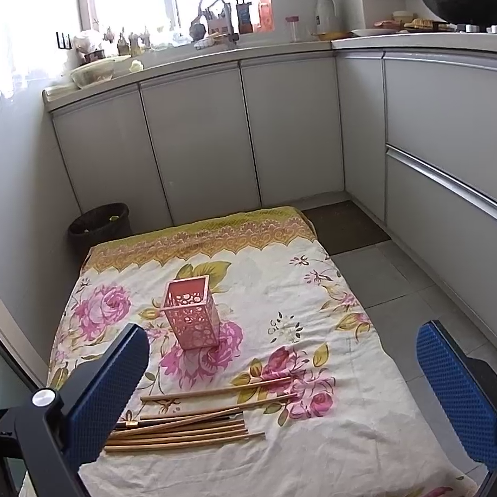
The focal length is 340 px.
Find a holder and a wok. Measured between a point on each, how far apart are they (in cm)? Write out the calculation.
Holder: pixel (191, 321), depth ≈ 51.2 cm
Wok: pixel (469, 3), depth ≈ 69.4 cm
Difference across the image ≈ 107.5 cm
Depth difference = 69.4 - 51.2 = 18.2 cm
Distance = sqrt(difference across the image^2 + depth difference^2) = sqrt(107.5^2 + 18.2^2) = 109.0 cm
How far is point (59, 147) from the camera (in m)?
1.129
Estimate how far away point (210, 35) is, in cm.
152.2
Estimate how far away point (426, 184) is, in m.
0.912
